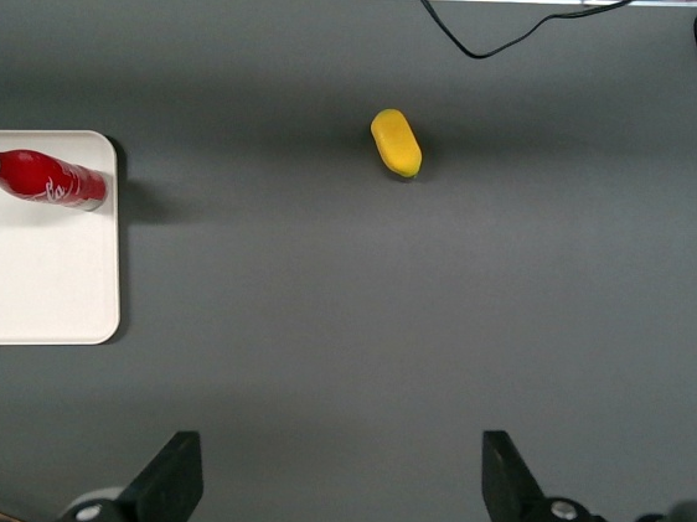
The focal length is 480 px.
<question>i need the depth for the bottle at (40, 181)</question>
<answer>0.490 m</answer>
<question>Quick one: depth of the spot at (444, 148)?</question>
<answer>0.619 m</answer>
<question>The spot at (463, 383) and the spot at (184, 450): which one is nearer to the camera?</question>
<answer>The spot at (184, 450)</answer>
